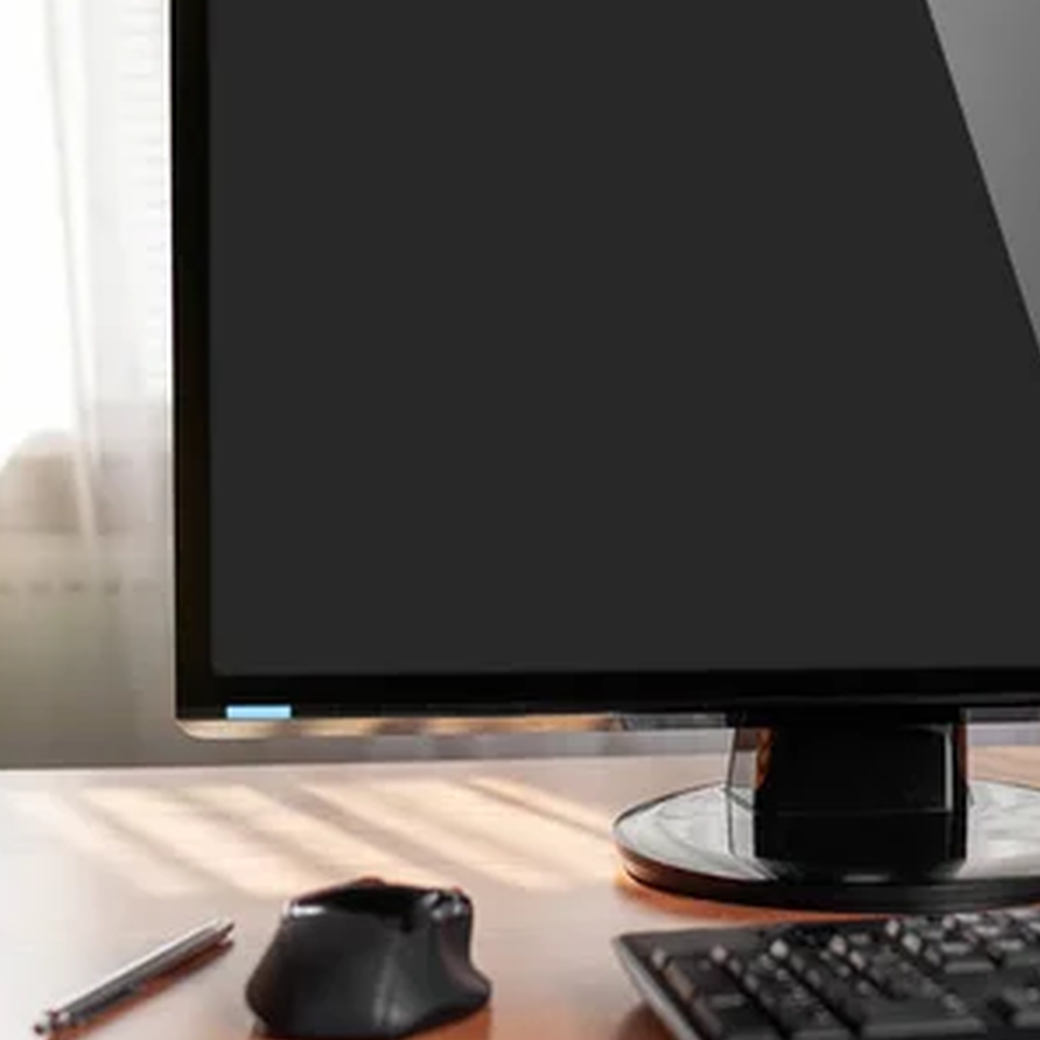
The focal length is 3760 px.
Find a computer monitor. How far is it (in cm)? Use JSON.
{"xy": [866, 327], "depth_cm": 143.3}
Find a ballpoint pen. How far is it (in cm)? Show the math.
Position in the image: (134, 982)
Endpoints: (36, 1034), (229, 926)
Size in pixels = sqrt((229 - 36)^2 + (1034 - 926)^2) = 221 px
Physical size ≈ 7.6 cm
Depth = focal length * physical size / size in pixels = 3760 * 7.6 / 221 = 129.3 cm
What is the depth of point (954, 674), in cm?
144.0
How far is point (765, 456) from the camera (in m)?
1.43
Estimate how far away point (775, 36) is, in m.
1.42
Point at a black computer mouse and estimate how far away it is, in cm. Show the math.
Position in the image: (369, 964)
Endpoints: (250, 985), (470, 943)
Size in pixels = sqrt((470 - 250)^2 + (985 - 943)^2) = 224 px
Physical size ≈ 7.5 cm
Depth = focal length * physical size / size in pixels = 3760 * 7.5 / 224 = 125.9 cm
